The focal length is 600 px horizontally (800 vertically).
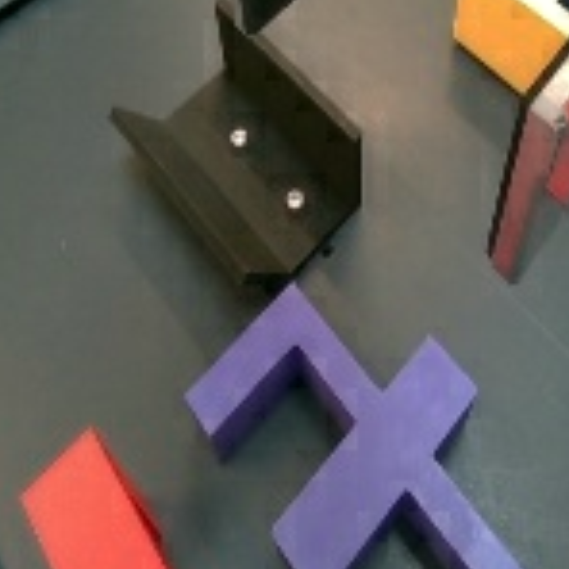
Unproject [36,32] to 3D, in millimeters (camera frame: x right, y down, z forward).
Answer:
(-175, -135, 437)

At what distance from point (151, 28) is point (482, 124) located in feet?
0.775

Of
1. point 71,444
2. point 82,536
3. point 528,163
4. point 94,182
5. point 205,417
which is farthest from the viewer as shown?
point 94,182

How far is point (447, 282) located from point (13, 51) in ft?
1.055

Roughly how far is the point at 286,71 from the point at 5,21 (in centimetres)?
23.5

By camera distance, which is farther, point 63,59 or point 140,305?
point 63,59

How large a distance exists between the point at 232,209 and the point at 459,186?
0.136 metres

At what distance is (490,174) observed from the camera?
0.356 metres

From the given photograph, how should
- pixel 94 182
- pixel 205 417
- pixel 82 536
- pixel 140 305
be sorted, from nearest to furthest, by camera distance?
pixel 82 536 < pixel 205 417 < pixel 140 305 < pixel 94 182

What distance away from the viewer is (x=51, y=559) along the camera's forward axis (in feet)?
0.743

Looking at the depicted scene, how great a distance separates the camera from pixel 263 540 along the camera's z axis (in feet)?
0.945

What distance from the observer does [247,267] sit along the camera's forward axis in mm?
306

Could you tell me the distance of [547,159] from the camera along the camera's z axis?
11.0 cm

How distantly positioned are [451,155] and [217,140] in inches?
5.76

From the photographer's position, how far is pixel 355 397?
10.95 inches

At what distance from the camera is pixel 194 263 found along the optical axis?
1.149 feet

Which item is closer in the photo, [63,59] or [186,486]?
[186,486]

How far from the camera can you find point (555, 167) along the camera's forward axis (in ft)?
0.367

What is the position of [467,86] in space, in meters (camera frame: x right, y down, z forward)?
(0.122, -0.099, 0.386)

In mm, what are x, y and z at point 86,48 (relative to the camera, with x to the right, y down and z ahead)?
(-137, -124, 426)

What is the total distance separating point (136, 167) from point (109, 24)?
10.5 centimetres

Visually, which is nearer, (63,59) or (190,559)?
(190,559)

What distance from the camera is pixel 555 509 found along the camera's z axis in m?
0.278
